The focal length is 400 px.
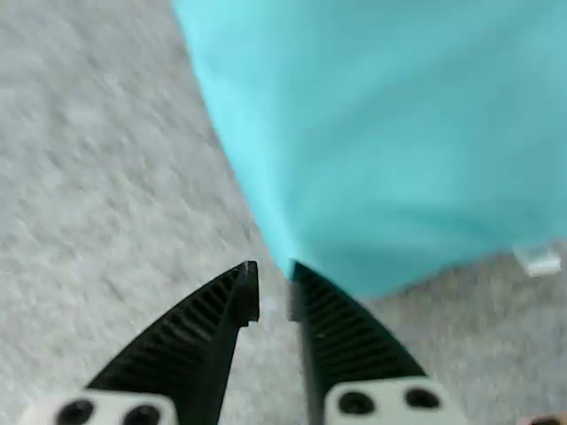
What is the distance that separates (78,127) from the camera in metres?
0.177

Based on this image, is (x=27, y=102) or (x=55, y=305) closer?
(x=27, y=102)

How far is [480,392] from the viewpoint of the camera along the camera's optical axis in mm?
246

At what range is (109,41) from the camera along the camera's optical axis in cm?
16.3

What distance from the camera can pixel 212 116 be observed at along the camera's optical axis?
6.83 inches

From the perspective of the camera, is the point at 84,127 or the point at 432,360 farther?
the point at 432,360

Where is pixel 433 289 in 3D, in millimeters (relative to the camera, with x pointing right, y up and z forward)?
(85, -43, 214)

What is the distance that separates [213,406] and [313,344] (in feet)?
0.088

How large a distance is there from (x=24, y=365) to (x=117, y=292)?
8.0 cm

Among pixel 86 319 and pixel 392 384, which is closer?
pixel 392 384

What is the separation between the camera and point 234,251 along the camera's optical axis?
8.00 inches

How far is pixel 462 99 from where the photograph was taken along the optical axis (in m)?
0.168

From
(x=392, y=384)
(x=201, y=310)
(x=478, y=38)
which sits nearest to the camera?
(x=392, y=384)

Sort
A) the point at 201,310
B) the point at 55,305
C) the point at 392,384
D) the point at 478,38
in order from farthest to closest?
the point at 55,305 > the point at 478,38 > the point at 201,310 > the point at 392,384

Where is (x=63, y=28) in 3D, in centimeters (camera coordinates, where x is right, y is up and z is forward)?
(-8.4, 7.2, 16.1)

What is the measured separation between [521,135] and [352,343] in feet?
0.431

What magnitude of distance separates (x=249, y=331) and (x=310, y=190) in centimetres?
9.3

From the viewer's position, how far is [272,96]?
167 mm

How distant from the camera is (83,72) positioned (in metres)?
0.168

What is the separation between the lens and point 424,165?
0.576ft

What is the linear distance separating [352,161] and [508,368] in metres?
0.167

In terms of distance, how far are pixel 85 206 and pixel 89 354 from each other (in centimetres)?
9.3

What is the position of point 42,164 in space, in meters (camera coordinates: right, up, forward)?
(-0.104, 0.020, 0.183)
